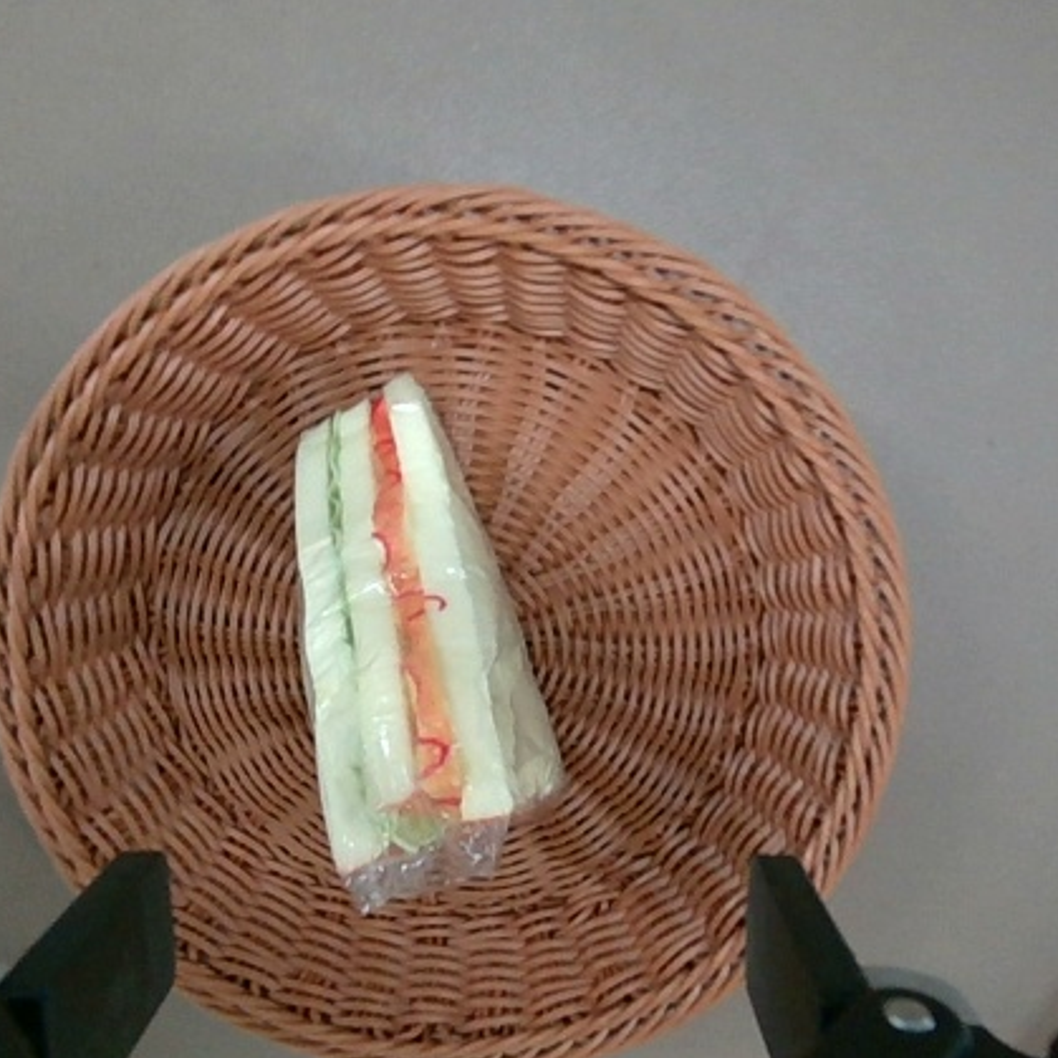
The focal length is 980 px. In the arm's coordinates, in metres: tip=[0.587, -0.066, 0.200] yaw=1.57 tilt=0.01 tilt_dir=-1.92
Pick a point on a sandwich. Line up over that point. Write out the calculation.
Sandwich: at (412, 647)
Spot straight below the gripper: (493, 709)
Offset right in the image ≈ -0.022 m
Offset up in the image ≈ 0.013 m
Image right, in the arm's axes = (cos(yaw), sin(yaw)) = (cos(1.57), sin(1.57)) = (0.001, 1.000)
Image up, in the arm's axes = (-sin(yaw), cos(yaw)) = (-1.000, 0.001)
Move = offset right · image right + offset up · image up = -0.022 · (0.001, 1.000) + 0.013 · (-1.000, 0.001) = (-0.013, -0.022) m
Goal = tip + move = (0.587, -0.066) + (-0.013, -0.022) = (0.574, -0.088) m
Length of the move = √((-0.013)² + (-0.022)²) = 0.026 m
Lined up already (within 0.02 m)? 0.026 ≥ 0.02, so no
